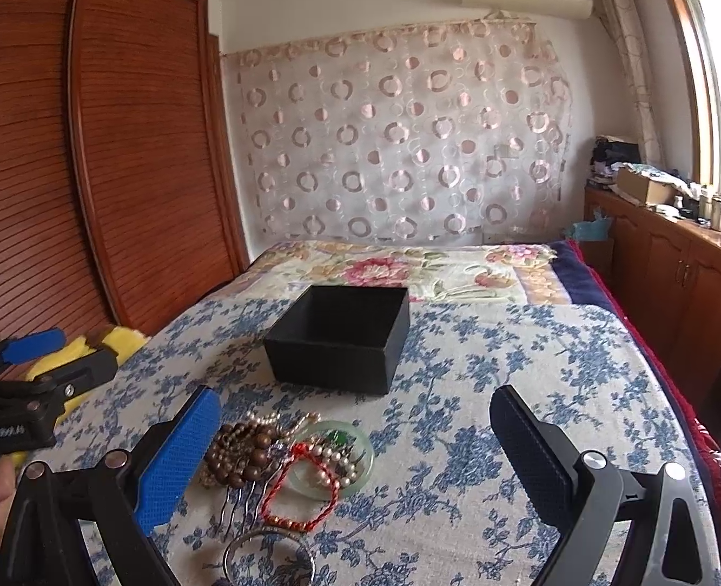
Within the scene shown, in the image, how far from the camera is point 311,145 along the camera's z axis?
2.110 metres

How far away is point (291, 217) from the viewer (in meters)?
2.366

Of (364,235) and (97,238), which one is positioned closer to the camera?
(97,238)

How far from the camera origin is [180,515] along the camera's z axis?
19.3 centimetres

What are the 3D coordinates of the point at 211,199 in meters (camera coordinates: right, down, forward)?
(-0.648, -0.409, 1.309)

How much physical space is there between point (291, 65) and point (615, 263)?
7.896 ft

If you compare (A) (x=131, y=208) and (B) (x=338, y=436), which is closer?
(B) (x=338, y=436)

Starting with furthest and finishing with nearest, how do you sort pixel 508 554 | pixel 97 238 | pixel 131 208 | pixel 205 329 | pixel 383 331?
pixel 131 208 → pixel 97 238 → pixel 205 329 → pixel 383 331 → pixel 508 554

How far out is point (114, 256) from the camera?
82.1 cm

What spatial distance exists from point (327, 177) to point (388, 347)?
2.081 m

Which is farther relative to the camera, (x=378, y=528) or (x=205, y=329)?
(x=205, y=329)

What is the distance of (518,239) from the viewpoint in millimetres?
2045

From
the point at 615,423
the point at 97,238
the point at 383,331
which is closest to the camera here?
the point at 615,423

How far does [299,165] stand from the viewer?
218.8 centimetres

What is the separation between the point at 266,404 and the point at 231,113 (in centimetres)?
244.7

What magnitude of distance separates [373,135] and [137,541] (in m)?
2.246

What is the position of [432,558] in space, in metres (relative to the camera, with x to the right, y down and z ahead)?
(0.047, 0.170, 0.160)

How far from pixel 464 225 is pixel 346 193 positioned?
82.8cm

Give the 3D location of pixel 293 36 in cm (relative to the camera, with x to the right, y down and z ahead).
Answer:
(-45.6, -179.5, 178.9)

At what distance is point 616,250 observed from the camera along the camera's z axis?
4.799 ft

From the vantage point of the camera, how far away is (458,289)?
1.153m

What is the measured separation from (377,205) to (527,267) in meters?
1.222

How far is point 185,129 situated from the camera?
3.568 feet
